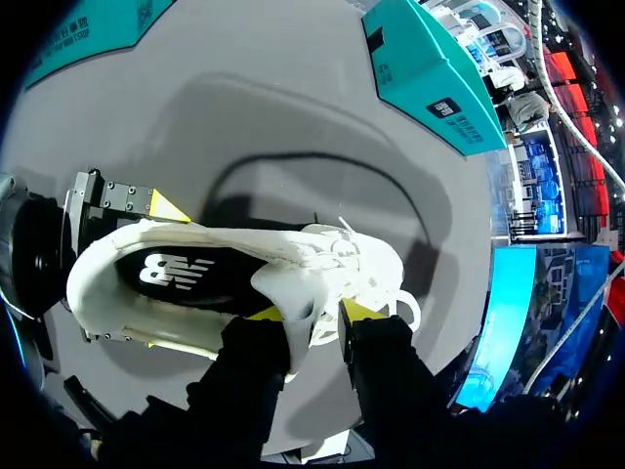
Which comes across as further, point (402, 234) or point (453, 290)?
point (453, 290)

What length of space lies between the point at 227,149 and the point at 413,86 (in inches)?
11.18

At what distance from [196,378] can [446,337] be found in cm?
52.9

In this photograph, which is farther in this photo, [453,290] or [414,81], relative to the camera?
[453,290]

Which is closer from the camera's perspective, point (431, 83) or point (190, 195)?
point (190, 195)

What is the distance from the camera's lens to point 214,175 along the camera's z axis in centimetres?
18.0

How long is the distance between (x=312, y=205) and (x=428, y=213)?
23.2 cm

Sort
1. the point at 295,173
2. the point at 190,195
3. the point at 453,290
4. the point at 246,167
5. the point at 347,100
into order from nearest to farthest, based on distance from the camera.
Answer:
the point at 190,195
the point at 246,167
the point at 295,173
the point at 347,100
the point at 453,290

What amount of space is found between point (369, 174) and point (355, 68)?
0.196 metres

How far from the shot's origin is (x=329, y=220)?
23.9 centimetres

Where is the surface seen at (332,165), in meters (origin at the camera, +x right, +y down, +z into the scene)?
(0.019, -0.072, 0.244)

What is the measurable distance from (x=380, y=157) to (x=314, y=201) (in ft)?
0.430

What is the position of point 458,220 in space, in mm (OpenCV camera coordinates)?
(331, -11, 403)

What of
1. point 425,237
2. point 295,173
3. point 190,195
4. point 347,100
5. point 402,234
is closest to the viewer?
point 190,195

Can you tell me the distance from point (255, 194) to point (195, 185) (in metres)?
0.062

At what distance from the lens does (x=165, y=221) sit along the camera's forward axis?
0.125 m

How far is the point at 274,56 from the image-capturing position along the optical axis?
0.209 meters

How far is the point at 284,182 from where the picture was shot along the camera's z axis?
0.705ft

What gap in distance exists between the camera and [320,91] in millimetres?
241

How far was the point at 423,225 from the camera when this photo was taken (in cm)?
32.7

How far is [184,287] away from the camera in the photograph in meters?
0.130

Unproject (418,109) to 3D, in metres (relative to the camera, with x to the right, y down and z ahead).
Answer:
(0.185, -0.210, 0.304)

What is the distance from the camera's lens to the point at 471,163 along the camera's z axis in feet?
1.573
